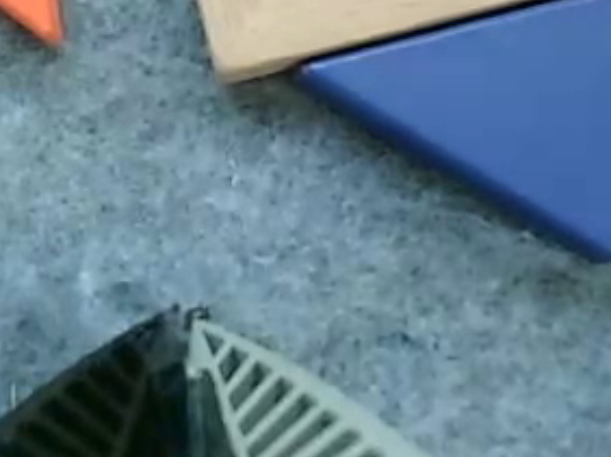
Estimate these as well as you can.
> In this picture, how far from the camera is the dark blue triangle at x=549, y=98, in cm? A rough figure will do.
13
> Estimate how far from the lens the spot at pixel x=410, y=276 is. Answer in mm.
133
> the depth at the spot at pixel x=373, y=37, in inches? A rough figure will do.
5
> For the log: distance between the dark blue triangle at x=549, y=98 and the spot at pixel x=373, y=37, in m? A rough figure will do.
0.02
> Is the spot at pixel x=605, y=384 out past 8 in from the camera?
no
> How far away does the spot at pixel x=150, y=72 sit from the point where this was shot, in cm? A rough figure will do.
13
